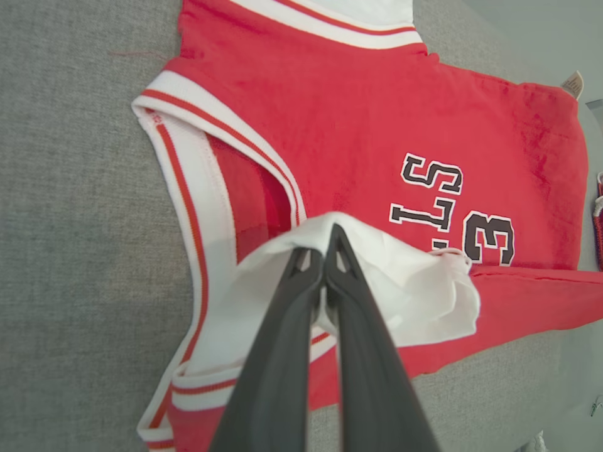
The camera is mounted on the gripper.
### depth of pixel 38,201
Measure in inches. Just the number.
4.4

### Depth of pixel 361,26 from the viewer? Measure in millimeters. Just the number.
182

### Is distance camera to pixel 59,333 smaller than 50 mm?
No

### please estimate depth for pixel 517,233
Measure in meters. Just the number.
0.272

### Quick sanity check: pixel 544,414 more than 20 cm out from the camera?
Yes

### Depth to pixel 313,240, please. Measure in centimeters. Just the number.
9.6

